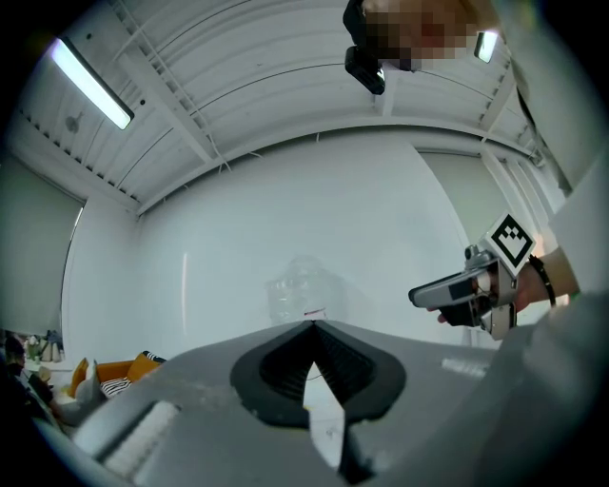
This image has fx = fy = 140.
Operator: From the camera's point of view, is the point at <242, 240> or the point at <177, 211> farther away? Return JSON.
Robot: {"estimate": "point at <177, 211>"}
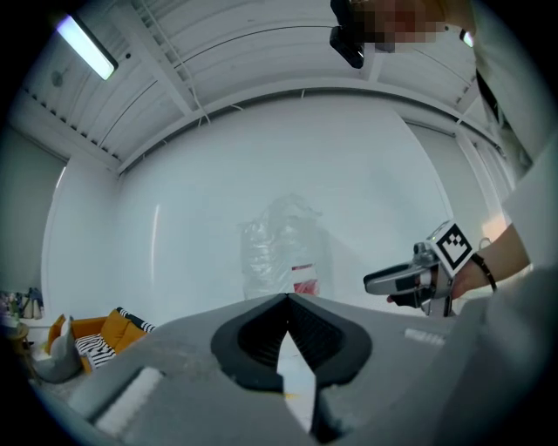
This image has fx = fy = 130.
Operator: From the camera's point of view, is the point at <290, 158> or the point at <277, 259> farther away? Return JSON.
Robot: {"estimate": "point at <290, 158>"}
